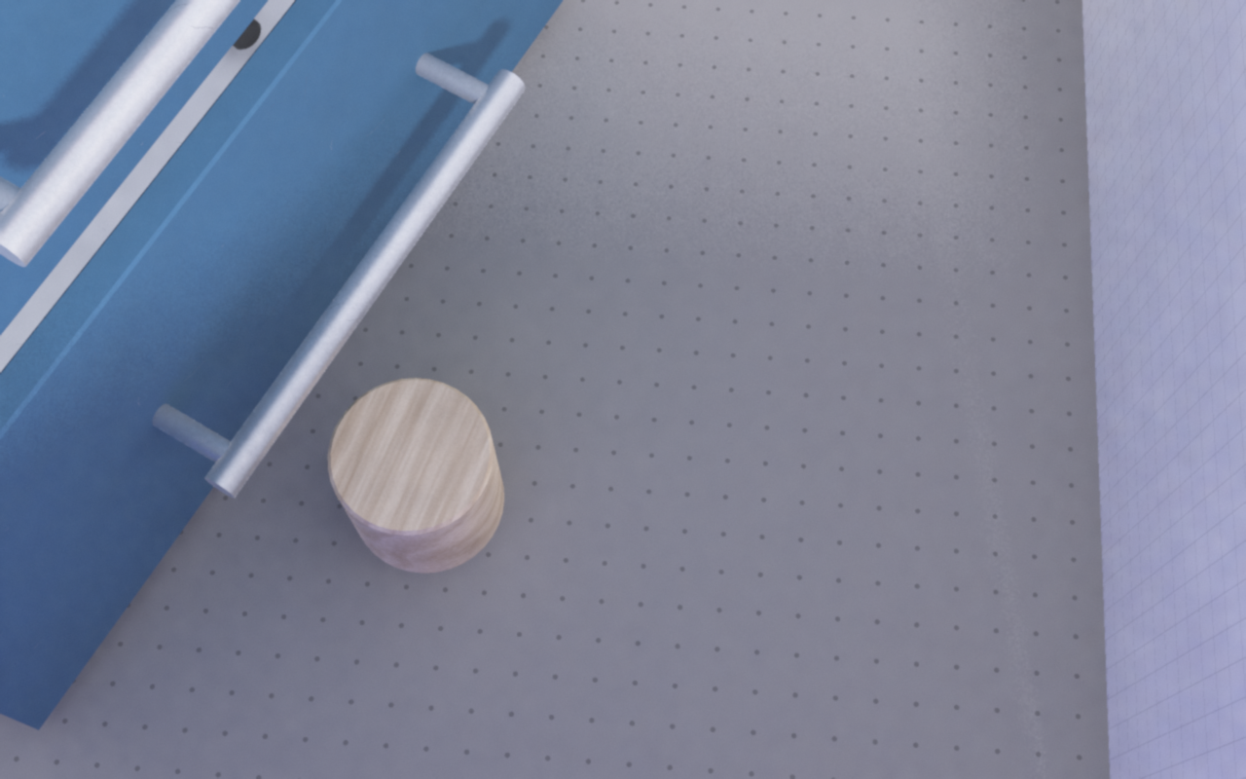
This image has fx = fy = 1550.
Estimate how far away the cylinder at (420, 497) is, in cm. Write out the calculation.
Physical span ≈ 7.0 cm
Edge pixels: (391, 382), (439, 571)
Apparent span = sqrt((439 - 391)^2 + (571 - 382)^2) = 195 px
Depth = focal length * physical span / apparent span = 1550 * 7.0 / 195 = 55.6 cm
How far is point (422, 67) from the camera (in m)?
0.527
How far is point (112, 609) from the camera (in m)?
0.525
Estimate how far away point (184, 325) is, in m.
0.470
